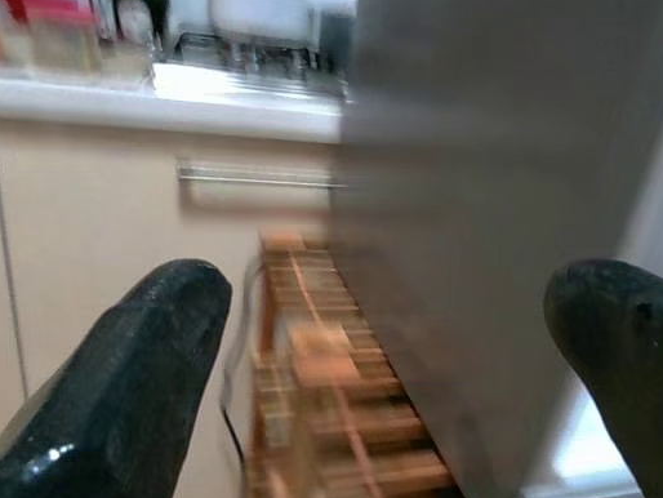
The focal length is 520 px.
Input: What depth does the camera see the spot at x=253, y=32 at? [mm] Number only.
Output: 827
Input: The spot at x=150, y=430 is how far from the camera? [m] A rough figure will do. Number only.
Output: 0.07
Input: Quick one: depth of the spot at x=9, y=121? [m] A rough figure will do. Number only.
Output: 0.52
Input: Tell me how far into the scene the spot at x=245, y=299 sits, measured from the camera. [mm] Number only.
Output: 662
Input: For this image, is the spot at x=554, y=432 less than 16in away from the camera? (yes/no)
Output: yes
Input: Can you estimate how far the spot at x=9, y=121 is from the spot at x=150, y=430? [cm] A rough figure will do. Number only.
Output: 56
